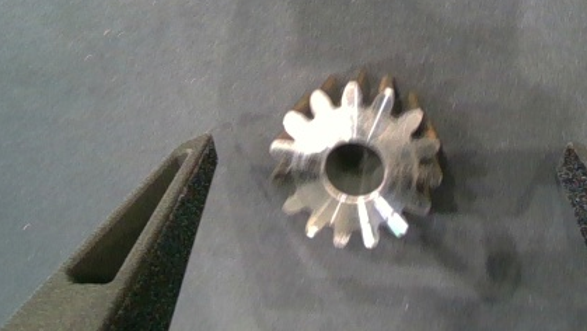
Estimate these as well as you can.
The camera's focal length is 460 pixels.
The distance from the smaller gear located at <357, 169> to point <80, 157> is 0.090 m.
From the camera's viewpoint, the farther of point <512, 91> and point <343, 262> is point <343, 262>.
The 3D distance between point <437, 313> and point <570, 261> comes to 0.046 m.
From the look of it, point <570, 261> is 0.132 m from the camera.
Measured point to point, point <304, 77> and point <343, 262> are 0.061 m apart.
